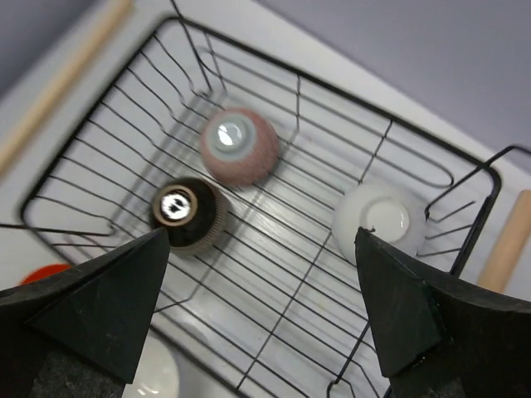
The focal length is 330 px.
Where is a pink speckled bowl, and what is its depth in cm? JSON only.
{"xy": [238, 138], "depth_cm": 42.8}
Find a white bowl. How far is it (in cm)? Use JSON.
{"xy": [386, 209], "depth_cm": 37.3}
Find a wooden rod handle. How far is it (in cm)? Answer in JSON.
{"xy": [46, 103], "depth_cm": 57.5}
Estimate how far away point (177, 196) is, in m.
0.41
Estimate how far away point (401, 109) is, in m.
0.49
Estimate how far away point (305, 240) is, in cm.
46.2
